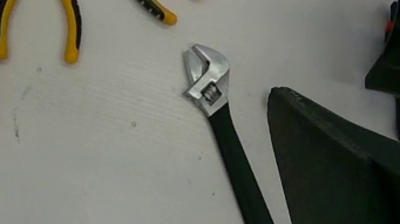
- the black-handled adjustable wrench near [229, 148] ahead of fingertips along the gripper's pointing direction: 10 cm
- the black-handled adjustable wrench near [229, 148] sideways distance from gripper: right: 8 cm
